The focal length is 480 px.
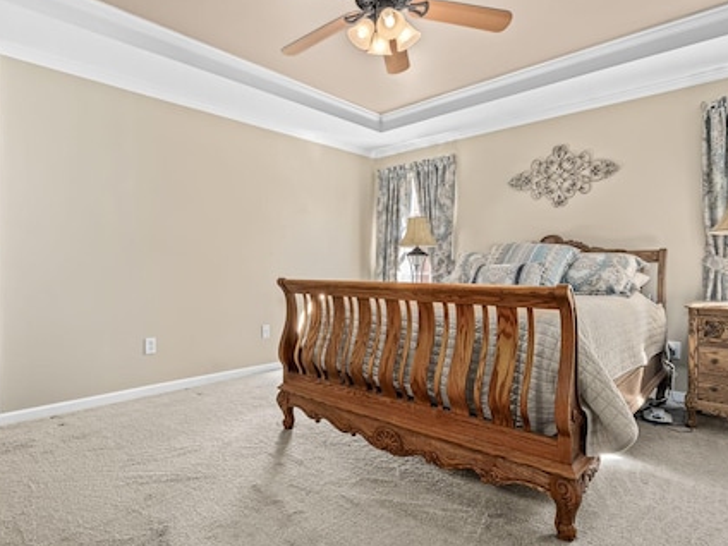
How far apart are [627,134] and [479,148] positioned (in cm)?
126

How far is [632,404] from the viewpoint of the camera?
8.84 feet

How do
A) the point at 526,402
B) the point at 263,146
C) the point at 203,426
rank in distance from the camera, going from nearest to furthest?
the point at 526,402
the point at 203,426
the point at 263,146

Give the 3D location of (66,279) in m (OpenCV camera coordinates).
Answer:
(-1.99, 0.04, 3.10)

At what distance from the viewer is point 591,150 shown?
13.0ft

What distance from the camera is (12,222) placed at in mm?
2863

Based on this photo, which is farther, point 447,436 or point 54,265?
point 54,265

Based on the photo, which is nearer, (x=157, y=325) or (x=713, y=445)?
(x=713, y=445)

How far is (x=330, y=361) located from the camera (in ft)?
8.30

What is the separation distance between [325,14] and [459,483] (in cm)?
264

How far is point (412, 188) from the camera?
5140 mm

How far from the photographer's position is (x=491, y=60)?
3552mm

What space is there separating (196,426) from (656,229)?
3.47 m

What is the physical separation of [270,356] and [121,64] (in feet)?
8.67

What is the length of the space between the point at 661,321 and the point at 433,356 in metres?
2.11

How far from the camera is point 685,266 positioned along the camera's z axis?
352cm

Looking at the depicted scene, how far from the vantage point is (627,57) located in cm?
329

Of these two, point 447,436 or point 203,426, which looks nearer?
point 447,436

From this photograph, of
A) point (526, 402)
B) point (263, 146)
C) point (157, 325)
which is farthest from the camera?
point (263, 146)

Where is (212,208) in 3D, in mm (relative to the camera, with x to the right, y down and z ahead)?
(-1272, -537, 3922)

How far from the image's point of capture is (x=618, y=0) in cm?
277

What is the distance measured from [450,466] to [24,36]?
10.9 feet

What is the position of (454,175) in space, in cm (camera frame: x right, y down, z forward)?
(87, -96, 479)
